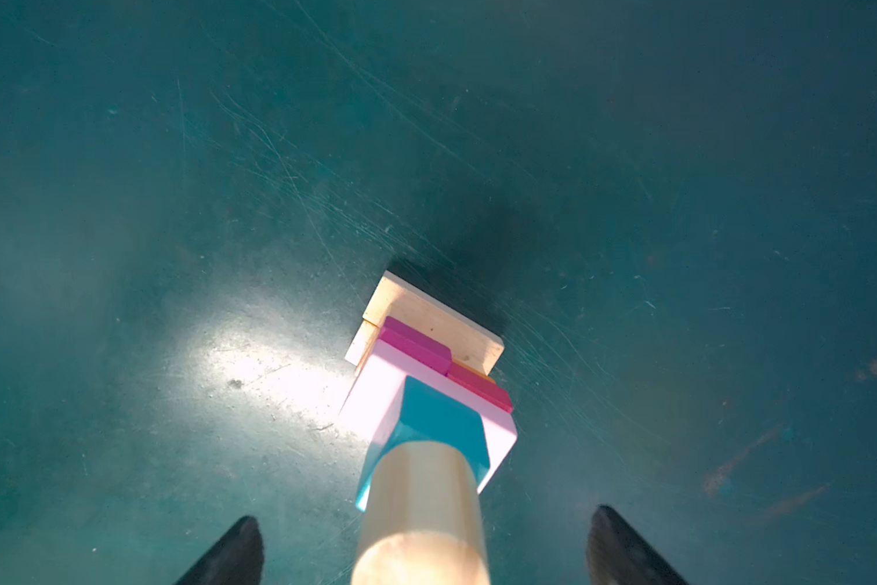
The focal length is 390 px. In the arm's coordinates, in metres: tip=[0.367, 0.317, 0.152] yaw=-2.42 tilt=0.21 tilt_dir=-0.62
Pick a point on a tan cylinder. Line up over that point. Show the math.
Tan cylinder: pixel (420, 552)
Spot straight below the gripper: (411, 535)
Gap right in the picture ≈ 0.002 m
Gap up in the picture ≈ 0.007 m, after correcting for the viewing angle (in raw pixels, the point is below the landing spot)
Picture right, in the arm's axes = (cos(yaw), sin(yaw)) = (cos(-2.42), sin(-2.42)) = (-0.751, -0.661)
Picture up, in the arm's axes = (-sin(yaw), cos(yaw)) = (0.661, -0.751)
Move = gap right × picture right + gap up × picture up = 0.002 × (-0.751, -0.661) + 0.007 × (0.661, -0.751) = (0.003, -0.007) m
Goal = tip + move = (0.367, 0.317) + (0.003, -0.007) = (0.370, 0.310) m
Distance to move = √(0.003² + (-0.007)²) = 0.008 m
Lined up to begin with (within 0.02 m)? 0.008 < 0.02, so yes
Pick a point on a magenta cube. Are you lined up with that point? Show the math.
Magenta cube: pixel (415, 344)
Spot straight below the gripper: (411, 535)
Gap right in the picture ≈ -0.001 m
Gap up in the picture ≈ 0.023 m
Picture right, in the arm's axes = (cos(yaw), sin(yaw)) = (cos(-2.42), sin(-2.42)) = (-0.751, -0.661)
Picture up, in the arm's axes = (-sin(yaw), cos(yaw)) = (0.661, -0.751)
Move = gap right × picture right + gap up × picture up = -0.001 × (-0.751, -0.661) + 0.023 × (0.661, -0.751) = (0.016, -0.017) m
Goal = tip + move = (0.367, 0.317) + (0.016, -0.017) = (0.383, 0.300) m
Distance to move = √(0.016² + (-0.017)²) = 0.023 m
Lined up (within 0.02 m)? 0.023 ≥ 0.02, so no
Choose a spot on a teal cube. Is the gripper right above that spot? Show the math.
Teal cube: pixel (439, 414)
Spot straight below the gripper: (411, 535)
Gap right in the picture ≈ 0.008 m
Gap up in the picture ≈ 0.013 m
Picture right, in the arm's axes = (cos(yaw), sin(yaw)) = (cos(-2.42), sin(-2.42)) = (-0.751, -0.661)
Picture up, in the arm's axes = (-sin(yaw), cos(yaw)) = (0.661, -0.751)
Move = gap right × picture right + gap up × picture up = 0.008 × (-0.751, -0.661) + 0.013 × (0.661, -0.751) = (0.003, -0.015) m
Goal = tip + move = (0.367, 0.317) + (0.003, -0.015) = (0.370, 0.302) m
Distance to move = √(0.003² + (-0.015)²) = 0.015 m
Lined up (within 0.02 m)? 0.015 < 0.02, so yes
